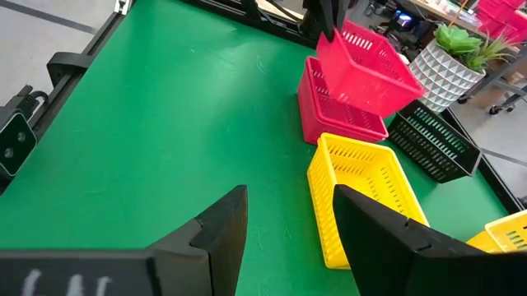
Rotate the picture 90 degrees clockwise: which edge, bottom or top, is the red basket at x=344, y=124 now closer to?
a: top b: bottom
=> b
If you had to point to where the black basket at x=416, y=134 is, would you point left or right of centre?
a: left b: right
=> b
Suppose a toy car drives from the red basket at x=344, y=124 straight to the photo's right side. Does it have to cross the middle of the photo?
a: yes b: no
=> b
